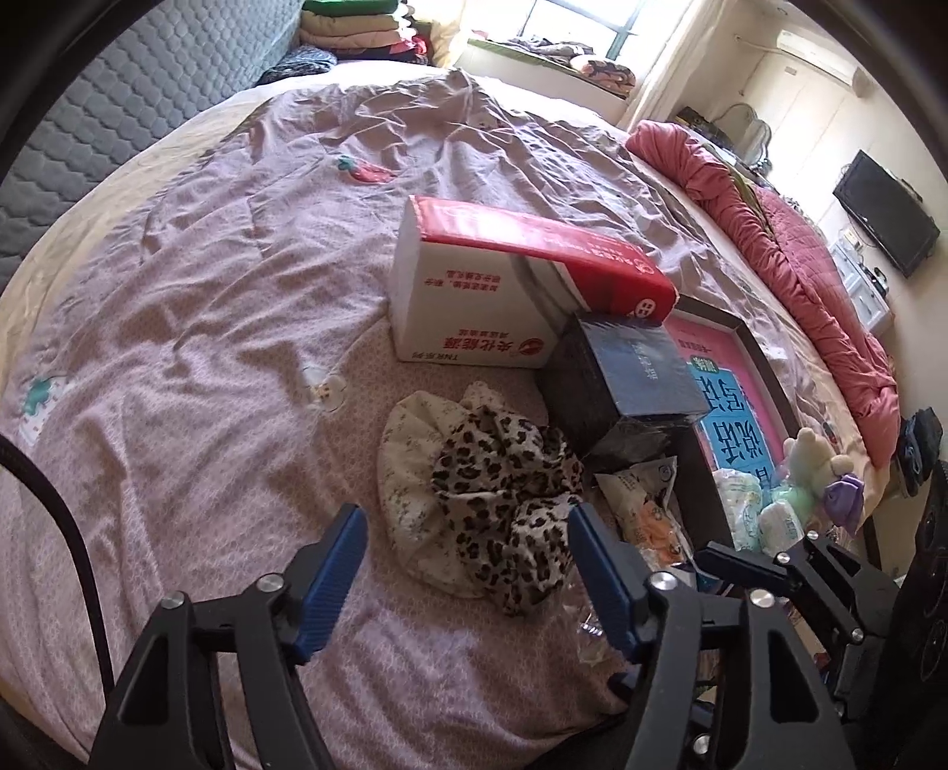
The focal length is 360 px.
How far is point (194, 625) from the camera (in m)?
0.054
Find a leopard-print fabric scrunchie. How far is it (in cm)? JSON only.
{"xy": [505, 480], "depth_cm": 15.9}
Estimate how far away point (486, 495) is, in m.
0.151
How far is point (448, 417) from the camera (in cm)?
17.7
